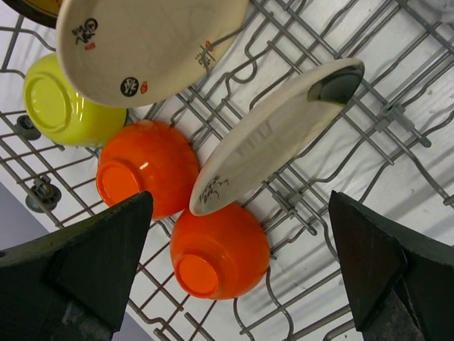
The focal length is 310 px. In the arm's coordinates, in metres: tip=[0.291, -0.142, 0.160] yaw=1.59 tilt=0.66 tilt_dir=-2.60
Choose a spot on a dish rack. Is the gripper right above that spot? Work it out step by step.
Dish rack: at (410, 148)
Going straight down, the gripper lands at: (294, 147)
Gap right in the picture ≈ 0.092 m
Gap up in the picture ≈ 0.000 m
Picture right, in the arm's axes = (cos(yaw), sin(yaw)) = (cos(1.59), sin(1.59)) = (-0.019, 1.000)
Picture up, in the arm's axes = (-sin(yaw), cos(yaw)) = (-1.000, -0.019)
Move = gap right × picture right + gap up × picture up = 0.092 × (-0.019, 1.000) + 0.000 × (-1.000, -0.019) = (-0.002, 0.092) m
Goal = tip + move = (0.291, -0.142) + (-0.002, 0.092) = (0.289, -0.050) m
Length of the move = √((-0.002)² + 0.092²) = 0.092 m
Lined up (within 0.02 m)? 0.092 ≥ 0.02, so no
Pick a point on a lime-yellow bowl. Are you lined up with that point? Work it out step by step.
Lime-yellow bowl: at (70, 120)
Going straight down, the gripper lands at: (294, 147)
Gap right in the picture ≈ -0.221 m
Gap up in the picture ≈ 0.013 m
Picture right, in the arm's axes = (cos(yaw), sin(yaw)) = (cos(1.59), sin(1.59)) = (-0.019, 1.000)
Picture up, in the arm's axes = (-sin(yaw), cos(yaw)) = (-1.000, -0.019)
Move = gap right × picture right + gap up × picture up = -0.221 × (-0.019, 1.000) + 0.013 × (-1.000, -0.019) = (-0.009, -0.221) m
Goal = tip + move = (0.291, -0.142) + (-0.009, -0.221) = (0.282, -0.363) m
Length of the move = √((-0.009)² + (-0.221)²) = 0.221 m
Lined up (within 0.02 m)? 0.221 ≥ 0.02, so no
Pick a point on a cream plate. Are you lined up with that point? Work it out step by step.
Cream plate: at (136, 27)
Going straight down, the gripper lands at: (294, 147)
Gap right in the picture ≈ -0.105 m
Gap up in the picture ≈ 0.091 m
Picture right, in the arm's axes = (cos(yaw), sin(yaw)) = (cos(1.59), sin(1.59)) = (-0.019, 1.000)
Picture up, in the arm's axes = (-sin(yaw), cos(yaw)) = (-1.000, -0.019)
Move = gap right × picture right + gap up × picture up = -0.105 × (-0.019, 1.000) + 0.091 × (-1.000, -0.019) = (-0.089, -0.107) m
Goal = tip + move = (0.291, -0.142) + (-0.089, -0.107) = (0.202, -0.249) m
Length of the move = √((-0.089)² + (-0.107)²) = 0.139 m
Lined up (within 0.02 m)? 0.139 ≥ 0.02, so no
